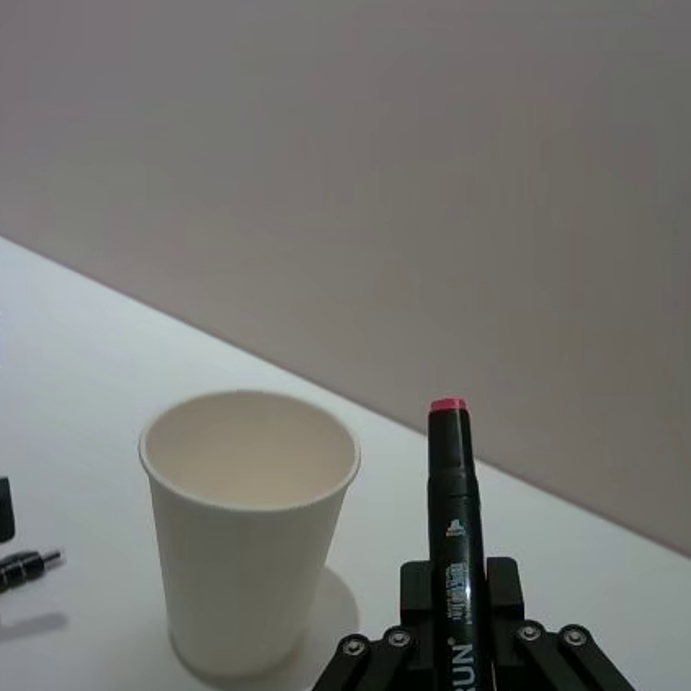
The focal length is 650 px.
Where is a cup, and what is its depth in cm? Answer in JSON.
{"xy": [242, 520], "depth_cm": 24.0}
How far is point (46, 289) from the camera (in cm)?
56.7
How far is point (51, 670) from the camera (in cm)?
28.8
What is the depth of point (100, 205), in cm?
56.1
